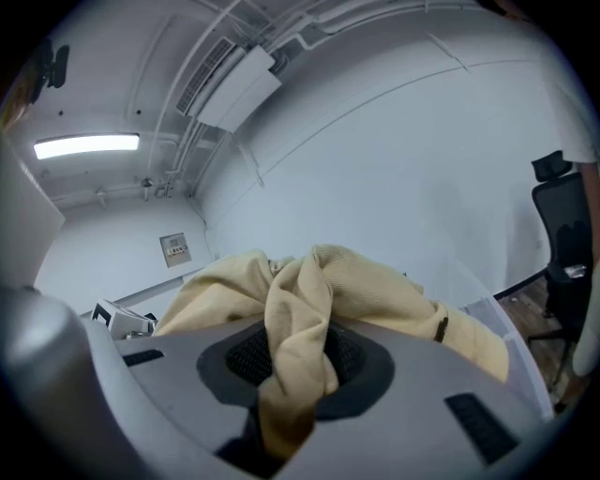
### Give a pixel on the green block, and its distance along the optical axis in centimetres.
not found

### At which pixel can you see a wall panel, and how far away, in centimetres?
column 175, row 248, 204 cm

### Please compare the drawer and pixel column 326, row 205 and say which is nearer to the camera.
no drawer visible

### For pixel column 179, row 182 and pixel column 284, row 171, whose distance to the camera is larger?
pixel column 179, row 182

